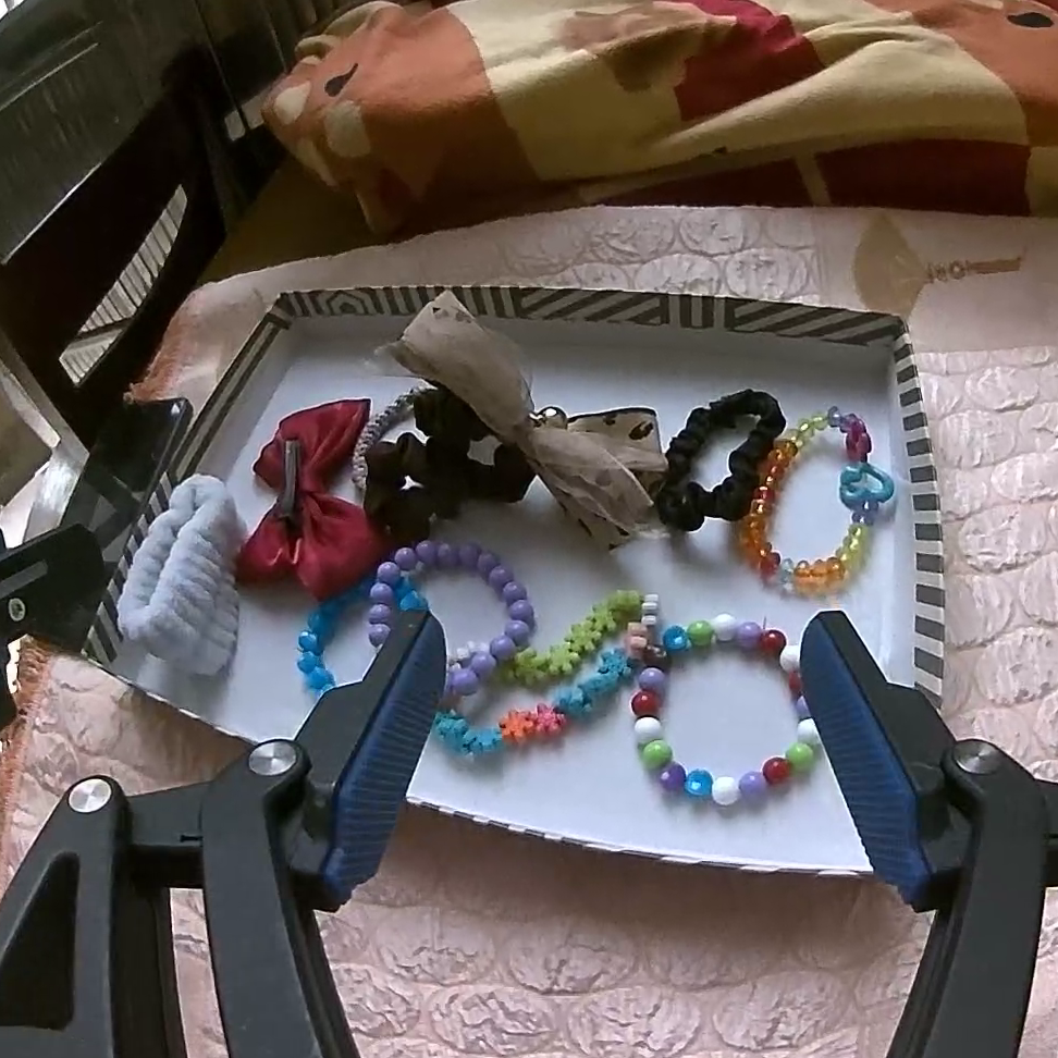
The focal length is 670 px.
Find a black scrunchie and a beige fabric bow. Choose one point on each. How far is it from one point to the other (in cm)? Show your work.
Black scrunchie: at (681, 503), depth ≈ 24.8 cm
Beige fabric bow: at (591, 458), depth ≈ 24.3 cm
Difference in the image plane ≈ 3.7 cm
Depth difference = 24.8 - 24.3 = 0.5 cm
Straight-line distance = √(difference in the image plane² + depth difference²) = √(3.7² + 0.5²) = 3.7 cm
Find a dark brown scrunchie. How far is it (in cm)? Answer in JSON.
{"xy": [440, 468], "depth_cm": 26.0}
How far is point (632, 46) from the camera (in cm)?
31.8
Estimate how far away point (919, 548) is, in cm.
22.1
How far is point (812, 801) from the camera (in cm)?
19.3
